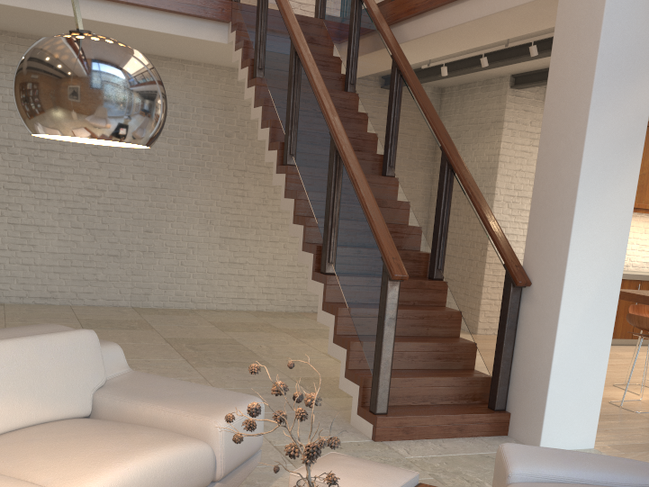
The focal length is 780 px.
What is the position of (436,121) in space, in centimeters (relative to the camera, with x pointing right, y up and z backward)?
(85, 91, -623)

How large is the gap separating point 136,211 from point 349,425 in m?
5.29

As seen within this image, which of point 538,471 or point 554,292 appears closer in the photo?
point 538,471

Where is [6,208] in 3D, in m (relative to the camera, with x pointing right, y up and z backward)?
(-3.48, 0.35, -9.04)

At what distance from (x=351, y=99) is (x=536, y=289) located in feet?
11.1

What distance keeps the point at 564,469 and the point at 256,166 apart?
7.51m

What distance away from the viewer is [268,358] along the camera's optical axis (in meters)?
7.11

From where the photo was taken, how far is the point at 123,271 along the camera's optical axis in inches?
376

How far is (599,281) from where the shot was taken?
15.9 feet

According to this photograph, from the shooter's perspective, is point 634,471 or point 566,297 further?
point 566,297

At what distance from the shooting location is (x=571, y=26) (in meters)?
4.93

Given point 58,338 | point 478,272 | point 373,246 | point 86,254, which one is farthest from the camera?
point 86,254

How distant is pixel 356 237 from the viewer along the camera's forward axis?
5.30 m

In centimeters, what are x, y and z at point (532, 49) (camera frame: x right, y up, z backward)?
(171, 157, -679)

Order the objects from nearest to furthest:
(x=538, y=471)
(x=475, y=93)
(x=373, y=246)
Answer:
1. (x=538, y=471)
2. (x=373, y=246)
3. (x=475, y=93)

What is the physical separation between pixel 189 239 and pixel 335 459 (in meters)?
7.01

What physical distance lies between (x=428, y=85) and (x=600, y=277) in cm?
640

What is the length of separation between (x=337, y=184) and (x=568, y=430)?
90.6 inches

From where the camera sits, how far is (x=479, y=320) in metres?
5.45

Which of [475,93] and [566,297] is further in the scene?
[475,93]

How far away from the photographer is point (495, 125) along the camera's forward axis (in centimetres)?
964

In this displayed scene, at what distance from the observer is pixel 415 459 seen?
443 cm

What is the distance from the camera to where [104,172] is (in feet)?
30.9
